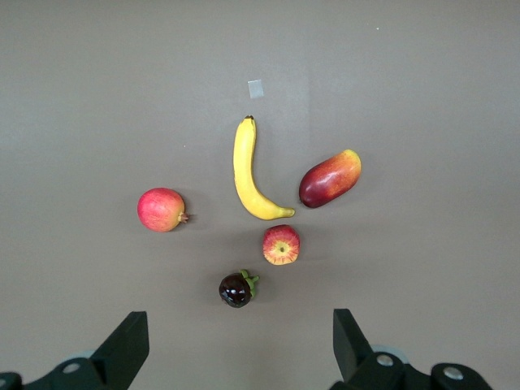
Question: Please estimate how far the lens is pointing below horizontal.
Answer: 82 degrees

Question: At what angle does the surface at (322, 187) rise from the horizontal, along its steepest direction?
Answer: 7 degrees

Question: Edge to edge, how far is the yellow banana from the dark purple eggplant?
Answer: 0.101 m

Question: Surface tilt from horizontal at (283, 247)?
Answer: 8 degrees

